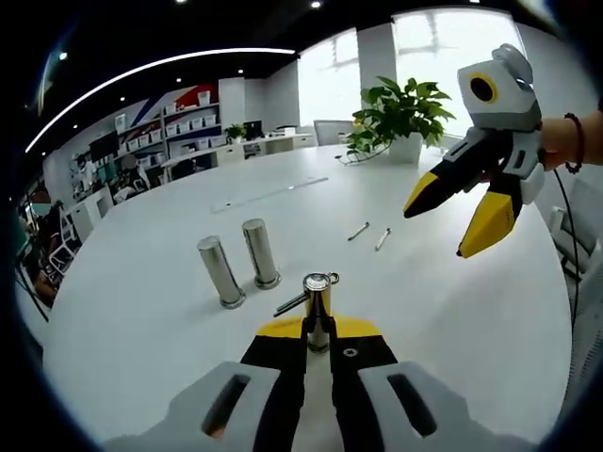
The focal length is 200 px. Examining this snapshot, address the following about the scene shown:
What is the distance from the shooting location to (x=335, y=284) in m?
0.181

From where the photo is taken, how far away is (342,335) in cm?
8.1

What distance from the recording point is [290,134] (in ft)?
11.783

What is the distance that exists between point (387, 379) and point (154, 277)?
0.875ft

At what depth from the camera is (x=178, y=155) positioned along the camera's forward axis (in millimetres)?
3801

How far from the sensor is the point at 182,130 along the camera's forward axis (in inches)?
141.66

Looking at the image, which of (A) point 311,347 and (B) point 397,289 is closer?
(A) point 311,347

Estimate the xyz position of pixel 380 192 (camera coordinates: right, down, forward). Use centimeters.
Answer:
(13.7, -7.6, 39.3)

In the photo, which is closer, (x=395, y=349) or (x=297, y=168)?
(x=395, y=349)

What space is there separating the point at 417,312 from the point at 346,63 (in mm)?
3762

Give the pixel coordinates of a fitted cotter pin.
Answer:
(291, 303)

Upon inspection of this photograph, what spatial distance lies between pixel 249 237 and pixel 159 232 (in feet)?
0.902

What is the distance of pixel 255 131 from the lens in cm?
330.6

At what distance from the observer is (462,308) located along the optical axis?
13.4cm

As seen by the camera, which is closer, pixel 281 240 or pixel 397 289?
pixel 397 289

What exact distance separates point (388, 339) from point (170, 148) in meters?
5.375

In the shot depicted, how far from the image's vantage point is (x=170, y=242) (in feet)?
0.854

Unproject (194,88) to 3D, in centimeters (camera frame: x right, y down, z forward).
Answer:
(-311.1, -366.6, 353.4)
